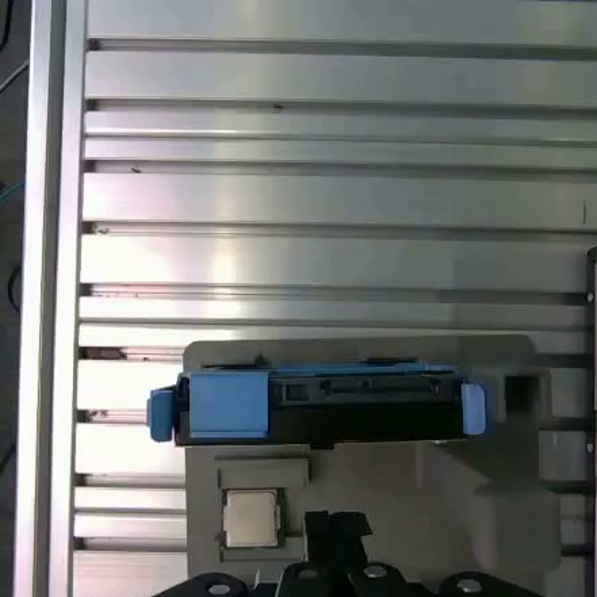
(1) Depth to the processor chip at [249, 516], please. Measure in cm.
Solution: 31.9 cm
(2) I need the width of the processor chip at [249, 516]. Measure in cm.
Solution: 3.3 cm
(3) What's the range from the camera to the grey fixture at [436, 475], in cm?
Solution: 32.8 cm
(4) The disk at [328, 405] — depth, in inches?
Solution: 7.2 in
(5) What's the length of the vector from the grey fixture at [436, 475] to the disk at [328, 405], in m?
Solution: 0.174 m
